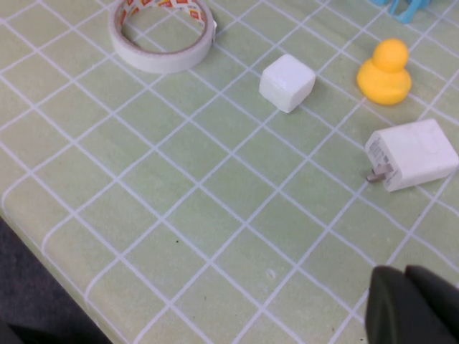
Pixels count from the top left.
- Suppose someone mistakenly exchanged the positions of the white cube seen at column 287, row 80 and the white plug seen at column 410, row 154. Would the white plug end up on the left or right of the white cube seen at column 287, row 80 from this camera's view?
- Left.
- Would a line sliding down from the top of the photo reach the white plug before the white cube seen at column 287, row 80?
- No.
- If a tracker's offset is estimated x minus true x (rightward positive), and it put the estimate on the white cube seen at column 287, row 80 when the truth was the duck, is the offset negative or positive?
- Negative.
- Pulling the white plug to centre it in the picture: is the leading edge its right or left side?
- Left.
